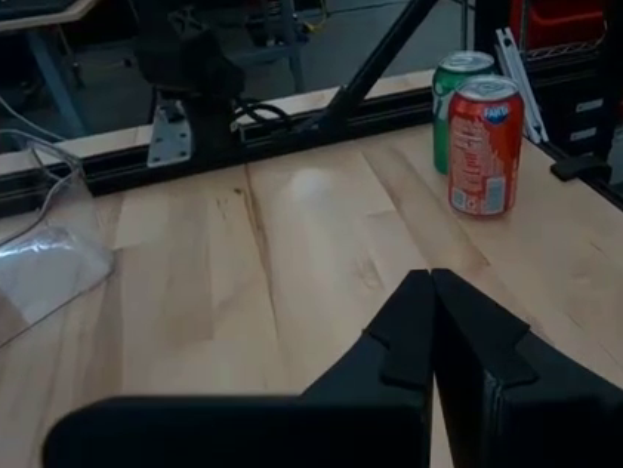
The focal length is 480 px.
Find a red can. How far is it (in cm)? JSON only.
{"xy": [487, 107], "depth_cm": 39.7}
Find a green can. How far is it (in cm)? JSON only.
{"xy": [468, 64], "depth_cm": 45.7}
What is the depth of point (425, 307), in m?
0.083
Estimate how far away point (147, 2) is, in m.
0.472
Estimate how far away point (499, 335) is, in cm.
7.2
